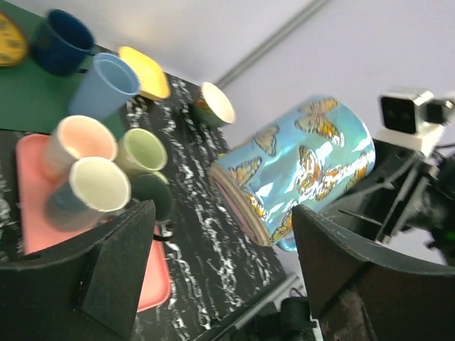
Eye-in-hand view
The pink tray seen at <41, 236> sits on which side of the fingers, left or right?
=> left
how much to nudge the hand left or right for the grey-blue mug seen at <102, 96>
Measure in m.
=> 0.217 left
How far ahead of your fingertips is the grey-blue mug seen at <102, 96>, counting only the way the gripper faces in m? Number only.
=> 0.323
